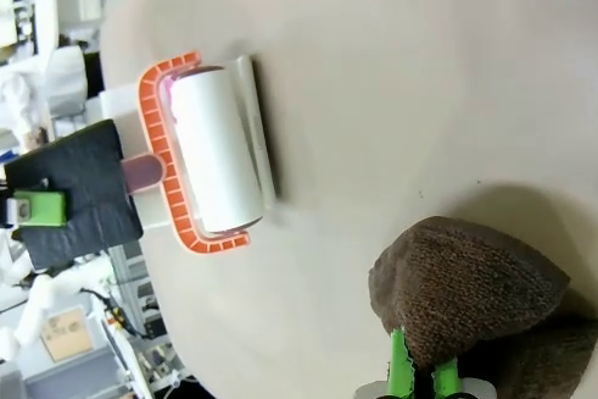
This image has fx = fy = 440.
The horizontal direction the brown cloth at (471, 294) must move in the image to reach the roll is left.
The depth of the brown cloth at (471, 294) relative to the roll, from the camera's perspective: closer.
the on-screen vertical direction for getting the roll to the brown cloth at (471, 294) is down
